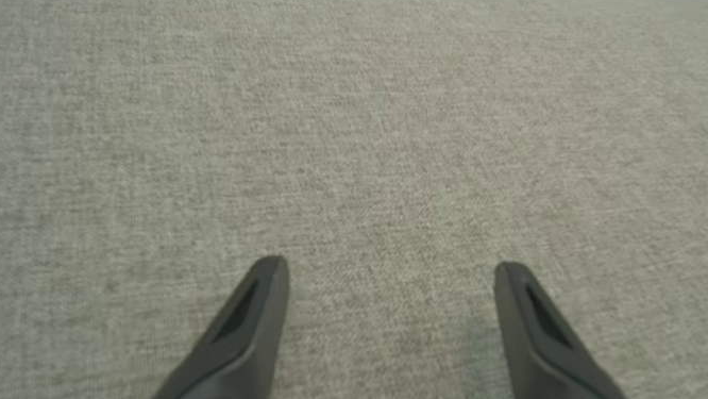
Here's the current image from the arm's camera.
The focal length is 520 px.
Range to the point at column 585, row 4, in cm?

It's roughly 25.7 cm from the lens.

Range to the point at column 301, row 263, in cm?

It's roughly 11.0 cm from the lens.

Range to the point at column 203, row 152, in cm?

It's roughly 12.9 cm from the lens.

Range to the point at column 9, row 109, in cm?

It's roughly 13.0 cm from the lens.

